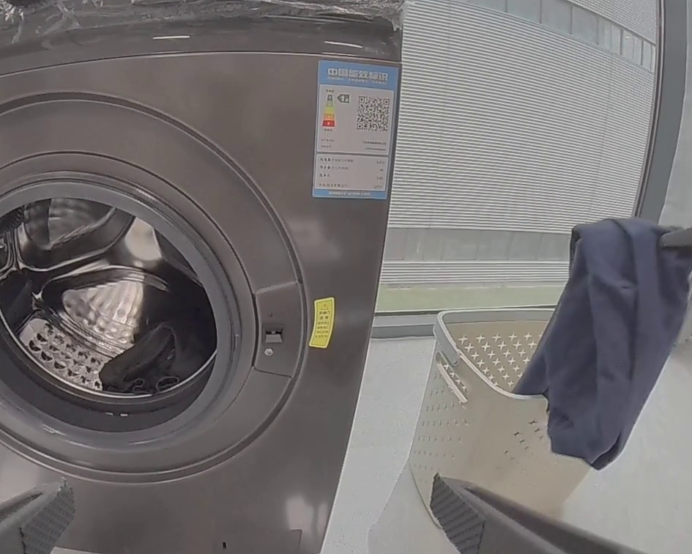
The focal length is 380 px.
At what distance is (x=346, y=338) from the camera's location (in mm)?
378

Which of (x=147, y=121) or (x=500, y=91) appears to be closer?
(x=147, y=121)

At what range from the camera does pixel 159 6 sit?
0.714 ft

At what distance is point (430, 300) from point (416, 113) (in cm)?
62.6

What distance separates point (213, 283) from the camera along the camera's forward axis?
1.067 feet

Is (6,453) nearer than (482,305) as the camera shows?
Yes

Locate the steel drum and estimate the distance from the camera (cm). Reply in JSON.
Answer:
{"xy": [97, 311], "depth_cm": 58.2}

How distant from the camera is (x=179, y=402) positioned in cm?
41.7

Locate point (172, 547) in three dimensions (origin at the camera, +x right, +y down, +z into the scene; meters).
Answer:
(-0.250, 0.430, 0.470)

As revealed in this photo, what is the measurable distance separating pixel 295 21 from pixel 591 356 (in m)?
0.448

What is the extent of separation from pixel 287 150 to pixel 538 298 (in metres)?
1.514

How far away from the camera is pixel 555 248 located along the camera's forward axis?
1.468 m

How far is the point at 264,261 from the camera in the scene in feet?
1.092

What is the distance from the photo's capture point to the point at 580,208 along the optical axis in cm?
143.1

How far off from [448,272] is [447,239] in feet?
0.391

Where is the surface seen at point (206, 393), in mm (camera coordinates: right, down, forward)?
(-145, 124, 372)

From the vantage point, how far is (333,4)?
0.250 meters
